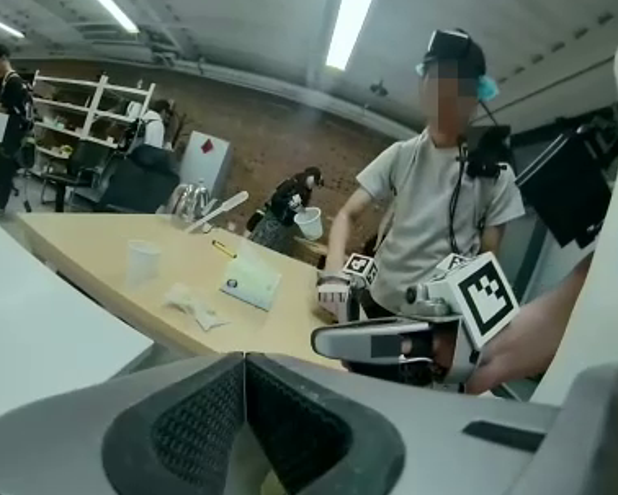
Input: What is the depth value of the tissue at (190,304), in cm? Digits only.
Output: 40.9
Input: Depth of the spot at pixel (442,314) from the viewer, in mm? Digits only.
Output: 221
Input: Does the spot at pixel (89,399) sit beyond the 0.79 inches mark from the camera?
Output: Yep
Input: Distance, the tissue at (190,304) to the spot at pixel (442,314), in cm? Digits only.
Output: 38.5
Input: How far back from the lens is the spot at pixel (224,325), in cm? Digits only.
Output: 42.6
